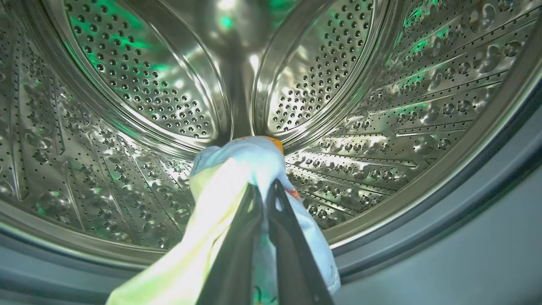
1. What's the distance from my viewpoint to point (385, 275) in mm?
Around 152 millimetres.
2. For this image, determine the depth of point (403, 289). Give it in mm.
It's 140 millimetres away.
3. how far is it point (403, 289) to point (385, 275)
Give it in mm.
About 14 millimetres, straight-line.
